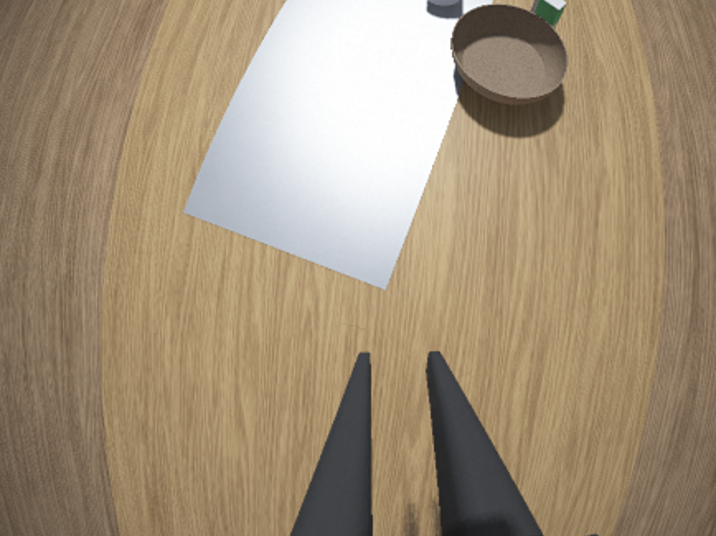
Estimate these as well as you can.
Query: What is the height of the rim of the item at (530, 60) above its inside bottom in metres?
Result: 0.036
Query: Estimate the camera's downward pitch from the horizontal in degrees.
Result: 81
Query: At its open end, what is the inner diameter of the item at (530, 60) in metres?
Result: 0.121
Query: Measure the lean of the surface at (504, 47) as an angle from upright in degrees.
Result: 90
